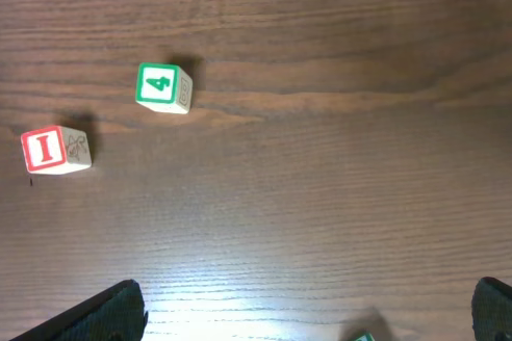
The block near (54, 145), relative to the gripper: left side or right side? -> Left
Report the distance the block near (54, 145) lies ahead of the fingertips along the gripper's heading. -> 16.1 cm
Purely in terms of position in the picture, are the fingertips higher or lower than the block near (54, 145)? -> Lower
